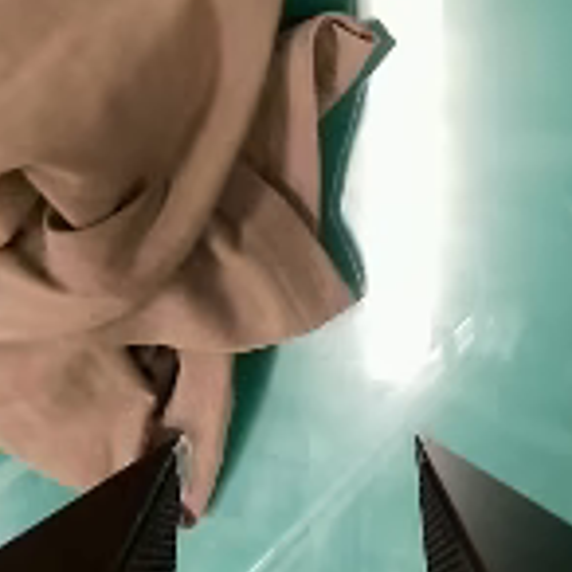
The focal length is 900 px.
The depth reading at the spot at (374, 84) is 32.2 cm.
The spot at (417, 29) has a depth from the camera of 31.0 cm.
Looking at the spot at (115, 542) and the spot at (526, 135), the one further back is the spot at (526, 135).
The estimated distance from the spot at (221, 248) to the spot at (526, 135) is 11.6 cm.
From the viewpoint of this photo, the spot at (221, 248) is 33.9 cm away.
